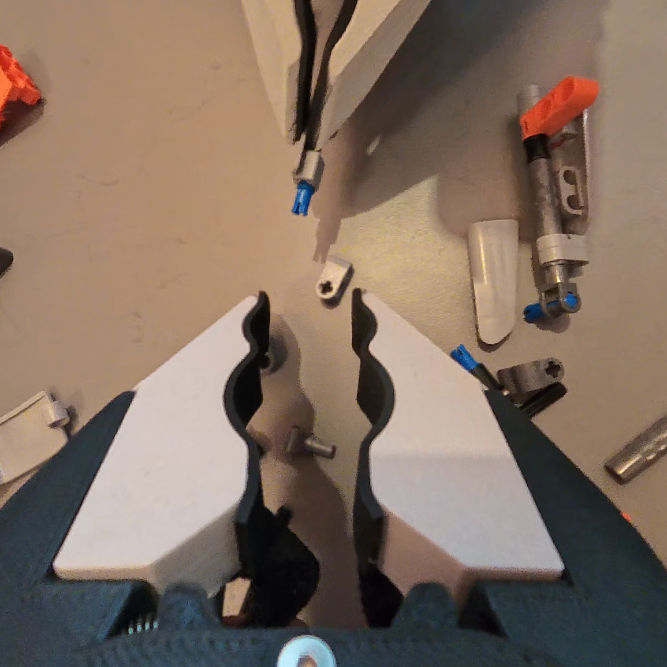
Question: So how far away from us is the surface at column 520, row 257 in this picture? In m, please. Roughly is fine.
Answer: Close to 0.15 metres.

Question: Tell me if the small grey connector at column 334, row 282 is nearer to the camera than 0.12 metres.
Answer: nope

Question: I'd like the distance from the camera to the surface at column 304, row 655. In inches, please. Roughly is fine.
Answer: Estimated at 2 inches.

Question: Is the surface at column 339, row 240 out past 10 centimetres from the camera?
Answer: yep

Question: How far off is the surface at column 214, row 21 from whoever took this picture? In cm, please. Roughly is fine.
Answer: 18 centimetres, roughly.

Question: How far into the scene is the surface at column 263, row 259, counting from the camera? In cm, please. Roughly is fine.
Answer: That's 17 centimetres.

